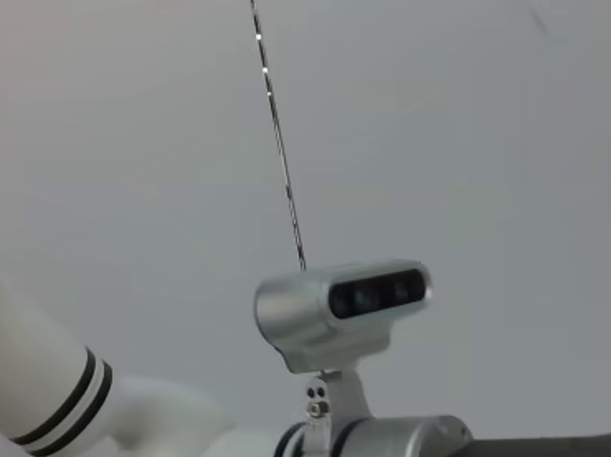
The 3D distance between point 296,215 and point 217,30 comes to 175 millimetres.
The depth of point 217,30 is 889 millimetres.
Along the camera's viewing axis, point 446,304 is 897 millimetres out.
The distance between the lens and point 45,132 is 874 millimetres.
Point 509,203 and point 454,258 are 71 millimetres apart.
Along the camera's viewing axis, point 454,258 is 898 millimetres out.
